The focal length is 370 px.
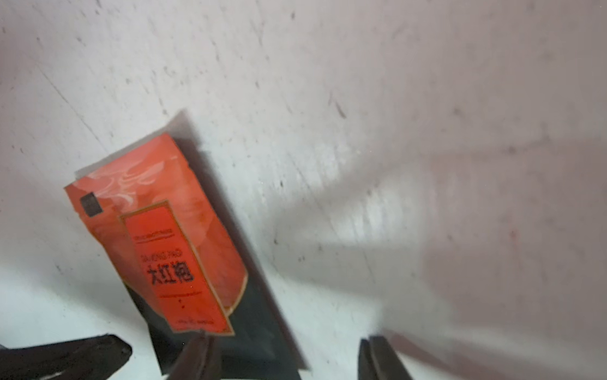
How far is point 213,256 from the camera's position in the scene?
4.80 inches

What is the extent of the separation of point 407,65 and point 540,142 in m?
0.028

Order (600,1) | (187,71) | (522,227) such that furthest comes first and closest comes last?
1. (187,71)
2. (522,227)
3. (600,1)

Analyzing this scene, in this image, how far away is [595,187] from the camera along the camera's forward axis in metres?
0.068

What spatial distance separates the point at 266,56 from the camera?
0.282ft

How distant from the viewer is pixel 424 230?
88mm

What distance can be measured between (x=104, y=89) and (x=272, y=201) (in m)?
0.071

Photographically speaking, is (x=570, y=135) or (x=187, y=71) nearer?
(x=570, y=135)

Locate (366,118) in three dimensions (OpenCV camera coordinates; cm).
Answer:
(1.4, -1.5, 8.2)

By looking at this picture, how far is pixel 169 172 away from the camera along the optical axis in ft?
0.376

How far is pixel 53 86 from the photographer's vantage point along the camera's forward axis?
137 mm

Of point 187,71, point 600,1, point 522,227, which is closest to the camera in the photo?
point 600,1

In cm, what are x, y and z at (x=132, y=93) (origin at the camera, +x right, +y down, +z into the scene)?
(-5.6, -3.0, 11.6)

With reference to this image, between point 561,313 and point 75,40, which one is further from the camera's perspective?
point 75,40

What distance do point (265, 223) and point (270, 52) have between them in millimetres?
49

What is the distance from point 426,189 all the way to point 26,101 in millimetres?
164

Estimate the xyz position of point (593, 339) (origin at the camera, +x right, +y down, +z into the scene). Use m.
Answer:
(0.060, 0.028, 0.081)

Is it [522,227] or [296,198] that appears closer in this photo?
[522,227]

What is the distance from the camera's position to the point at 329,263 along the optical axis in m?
0.108

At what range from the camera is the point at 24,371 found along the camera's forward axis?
0.137 m

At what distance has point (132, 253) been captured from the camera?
5.82 inches

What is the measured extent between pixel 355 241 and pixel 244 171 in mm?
37

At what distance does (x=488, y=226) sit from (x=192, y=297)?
0.103 metres
